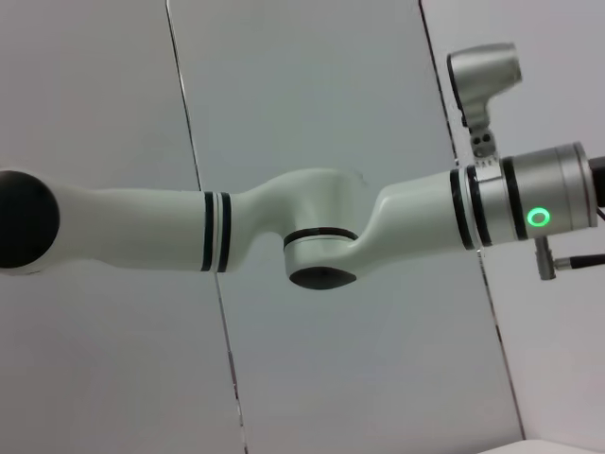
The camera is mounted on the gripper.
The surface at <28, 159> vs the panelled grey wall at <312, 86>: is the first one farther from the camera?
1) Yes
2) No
2)
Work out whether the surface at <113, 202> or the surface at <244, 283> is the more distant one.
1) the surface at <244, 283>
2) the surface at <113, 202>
1)
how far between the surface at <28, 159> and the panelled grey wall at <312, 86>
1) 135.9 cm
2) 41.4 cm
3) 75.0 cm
2)
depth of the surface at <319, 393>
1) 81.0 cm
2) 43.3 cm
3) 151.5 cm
1)
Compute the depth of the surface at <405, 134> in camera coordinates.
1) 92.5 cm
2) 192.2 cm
1)
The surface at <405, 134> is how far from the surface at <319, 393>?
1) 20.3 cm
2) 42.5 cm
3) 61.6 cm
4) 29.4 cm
2)
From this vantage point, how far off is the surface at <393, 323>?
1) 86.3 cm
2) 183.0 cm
1)
